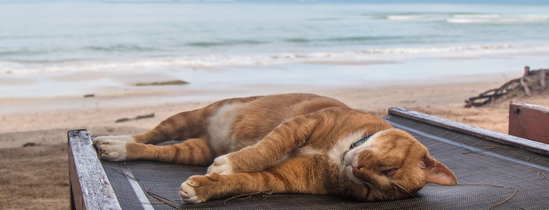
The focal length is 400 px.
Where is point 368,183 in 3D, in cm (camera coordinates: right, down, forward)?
(53, 44, 226)

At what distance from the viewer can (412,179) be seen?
2305mm

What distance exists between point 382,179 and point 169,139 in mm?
1808

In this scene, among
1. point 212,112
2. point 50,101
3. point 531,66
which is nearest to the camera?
point 212,112

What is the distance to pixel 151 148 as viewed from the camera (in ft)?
9.78

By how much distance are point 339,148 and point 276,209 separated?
0.61 meters

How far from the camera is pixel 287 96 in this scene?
10.6 ft

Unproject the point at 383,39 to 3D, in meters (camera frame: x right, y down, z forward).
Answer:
(5.91, -3.51, 21.86)

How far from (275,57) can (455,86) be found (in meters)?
6.84

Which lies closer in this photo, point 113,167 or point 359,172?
point 359,172

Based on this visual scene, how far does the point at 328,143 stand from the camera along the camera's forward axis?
2.56 metres

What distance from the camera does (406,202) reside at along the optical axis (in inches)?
91.1

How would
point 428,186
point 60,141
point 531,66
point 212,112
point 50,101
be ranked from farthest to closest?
point 531,66 → point 50,101 → point 60,141 → point 212,112 → point 428,186

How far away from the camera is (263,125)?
2977 mm

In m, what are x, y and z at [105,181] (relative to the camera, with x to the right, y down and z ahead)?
(-0.96, 0.43, 2.29)

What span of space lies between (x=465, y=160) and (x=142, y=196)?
2.38 meters

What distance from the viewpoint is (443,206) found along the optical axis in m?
2.26

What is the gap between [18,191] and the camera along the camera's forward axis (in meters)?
3.79

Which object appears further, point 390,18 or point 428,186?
point 390,18

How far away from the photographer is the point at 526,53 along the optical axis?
1681 cm

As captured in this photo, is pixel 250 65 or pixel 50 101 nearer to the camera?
pixel 50 101

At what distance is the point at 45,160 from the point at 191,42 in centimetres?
1451

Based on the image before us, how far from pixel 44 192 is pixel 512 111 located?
15.2 ft
